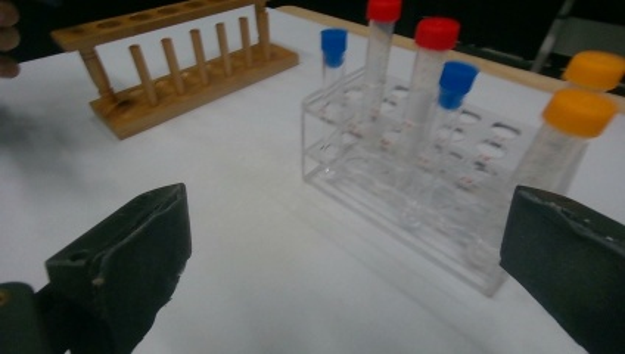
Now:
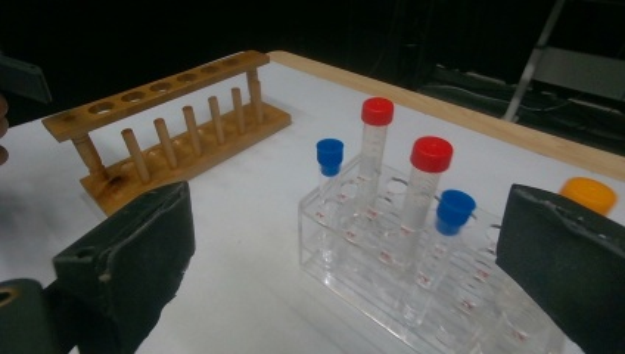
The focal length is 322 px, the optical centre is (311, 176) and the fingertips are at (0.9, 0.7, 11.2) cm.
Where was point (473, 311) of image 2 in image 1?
[475, 187]
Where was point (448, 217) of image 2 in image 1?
[451, 83]
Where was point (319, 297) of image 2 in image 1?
[320, 205]
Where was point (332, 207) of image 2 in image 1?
[335, 106]
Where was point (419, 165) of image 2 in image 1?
[423, 43]
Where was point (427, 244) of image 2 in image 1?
[430, 133]
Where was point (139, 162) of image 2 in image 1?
[148, 87]
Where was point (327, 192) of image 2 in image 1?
[331, 94]
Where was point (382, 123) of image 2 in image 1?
[387, 18]
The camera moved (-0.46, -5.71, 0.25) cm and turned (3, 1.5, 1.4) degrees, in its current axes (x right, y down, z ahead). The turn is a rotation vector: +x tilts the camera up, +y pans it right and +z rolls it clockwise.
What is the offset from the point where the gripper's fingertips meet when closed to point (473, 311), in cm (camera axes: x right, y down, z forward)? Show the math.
Match in image 1: (475, 187)
Lens distortion: small
Without the rotation = (475, 187) rotated by (-3, -1.5, -1.4) degrees = (465, 200)
Shift in y = 200 - 311 = -111 px
Pixels from centre = 200 - 176 = 24 px
Depth = (focal length * move down - pixels from centre * move ahead) / shift = (322 * (-5.71) - 24 * 0.25) / (-111) = (-1838.62 - 6) / (-111) = -1844.62 / (-111) = 16.6 cm
Right of the camera = (x - centre x) * depth / focal length = (473 - 311) * 16.6 / 322 = 8.4 cm
Down from the camera = (y - centre y) * depth / focal length = (311 - 176) * 16.6 / 322 = 7.0 cm
Offset = (right, down, depth) - fingertips = (8.4, 7.0, 16.6) - (0.9, 0.7, 11.2) = (7.5, 6.3, 5.4) cm
Between the fingers? no
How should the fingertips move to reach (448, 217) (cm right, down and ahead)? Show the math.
Match in image 1: (451, 83)
Lens distortion: small
Without the rotation = (451, 83) rotated by (-3, -1.5, -1.4) degrees = (437, 99)
Shift in y = 99 - 217 = -118 px
Pixels from centre = 99 - 176 = -77 px
Depth = (focal length * move down - pixels from centre * move ahead) / shift = (322 * (-5.71) - (-77) * 0.25) / (-118) = (-1838.62 - (-19.25)) / (-118) = -1819.37 / (-118) = 15.4 cm
Right of the camera = (x - centre x) * depth / focal length = (448 - 311) * 15.4 / 322 = 6.6 cm
Down from the camera = (y - centre y) * depth / focal length = (217 - 176) * 15.4 / 322 = 2.0 cm
Offset = (right, down, depth) - fingertips = (6.6, 2.0, 15.4) - (0.9, 0.7, 11.2) = (5.7, 1.3, 4.2) cm
Between the fingers? no
